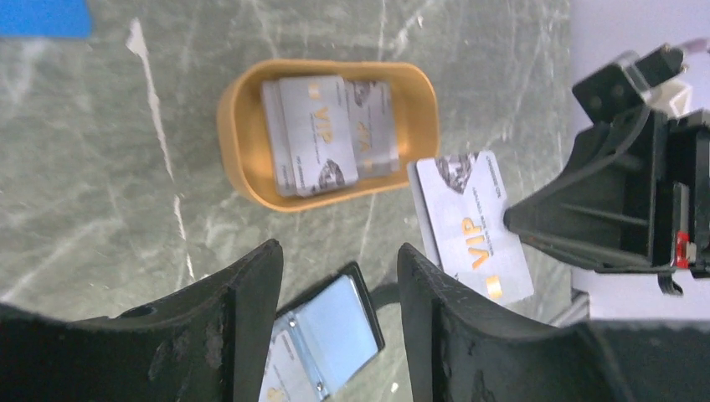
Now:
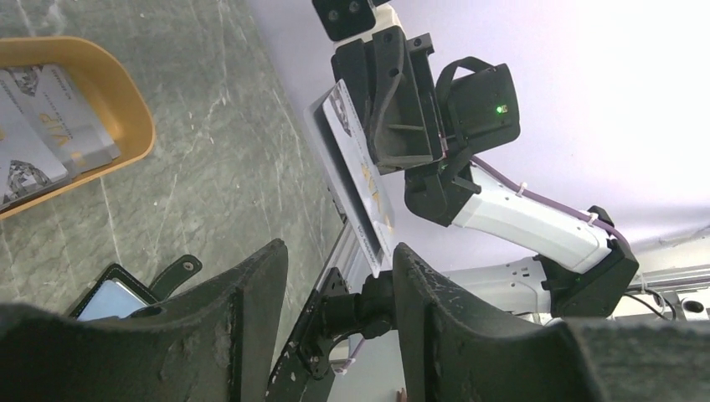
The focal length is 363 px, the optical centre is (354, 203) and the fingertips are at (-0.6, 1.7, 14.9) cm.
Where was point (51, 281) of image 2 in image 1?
[311, 259]
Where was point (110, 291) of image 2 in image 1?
[343, 284]
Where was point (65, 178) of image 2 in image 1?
[354, 182]
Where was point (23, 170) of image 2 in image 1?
[331, 168]
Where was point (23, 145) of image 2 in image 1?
[339, 148]
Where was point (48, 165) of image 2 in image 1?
[348, 169]
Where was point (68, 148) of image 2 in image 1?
[365, 155]
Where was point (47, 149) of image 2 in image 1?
[352, 154]
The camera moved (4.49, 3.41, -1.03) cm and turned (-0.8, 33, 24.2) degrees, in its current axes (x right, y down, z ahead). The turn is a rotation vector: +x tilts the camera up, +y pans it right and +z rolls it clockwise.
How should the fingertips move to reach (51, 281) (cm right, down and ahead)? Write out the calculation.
Match in image 1: (311, 259)
Lens distortion: small
With the camera's turn undone = (311, 259) rotated by (0.8, -33, -24.2) degrees = (99, 335)
Shift in y = 335 - 281 = 54 px
Pixels from centre = 335 - 203 = 132 px
Depth = (focal length * move down - pixels from centre * move ahead) / shift = (363 * 3.41 - 132 * (-1.03)) / 54 = (1237.83 - (-135.96)) / 54 = 1373.79 / 54 = 25.4 cm
Right of the camera ≈ -21.5 cm
Down from the camera ≈ 5.6 cm
Offset = (right, down, depth) - fingertips = (-21.5, 5.6, 25.4) - (-0.6, 1.7, 14.9) = (-20.9, 3.9, 10.5) cm
Between the fingers? no
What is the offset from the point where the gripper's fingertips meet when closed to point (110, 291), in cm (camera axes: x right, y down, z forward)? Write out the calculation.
Match in image 1: (343, 284)
Lens distortion: small
With the camera's turn undone = (343, 284) rotated by (0.8, -33, -24.2) degrees = (155, 339)
Shift in y = 339 - 291 = 48 px
Pixels from centre = 339 - 203 = 136 px
Depth = (focal length * move down - pixels from centre * move ahead) / shift = (363 * 3.41 - 136 * (-1.03)) / 48 = (1237.83 - (-140.08)) / 48 = 1377.91 / 48 = 28.7 cm
Right of the camera ≈ -19.5 cm
Down from the camera ≈ 7.1 cm
Offset = (right, down, depth) - fingertips = (-19.5, 7.1, 28.7) - (-0.6, 1.7, 14.9) = (-18.9, 5.4, 13.8) cm
Between the fingers? no
